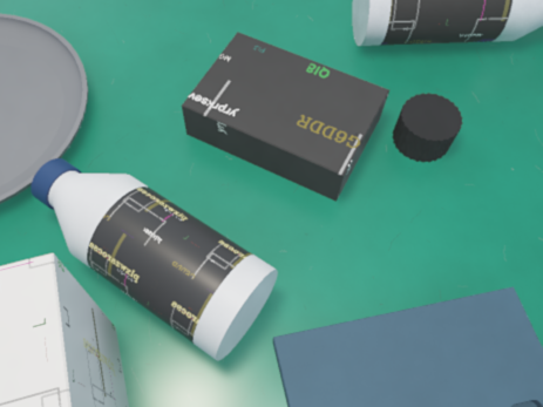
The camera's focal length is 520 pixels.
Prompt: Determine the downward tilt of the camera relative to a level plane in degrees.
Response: 61°

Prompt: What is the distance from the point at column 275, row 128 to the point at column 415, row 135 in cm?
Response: 9 cm

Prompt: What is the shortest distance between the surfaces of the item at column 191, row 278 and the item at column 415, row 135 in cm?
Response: 14 cm

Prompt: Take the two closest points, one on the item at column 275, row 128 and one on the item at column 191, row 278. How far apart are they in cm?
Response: 6 cm

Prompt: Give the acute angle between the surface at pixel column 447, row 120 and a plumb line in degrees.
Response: 90°

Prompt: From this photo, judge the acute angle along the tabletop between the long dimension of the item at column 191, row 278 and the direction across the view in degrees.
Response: 34°

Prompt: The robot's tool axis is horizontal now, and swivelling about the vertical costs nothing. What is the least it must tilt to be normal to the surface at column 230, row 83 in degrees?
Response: 90°

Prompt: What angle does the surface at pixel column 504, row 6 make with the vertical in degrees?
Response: 33°

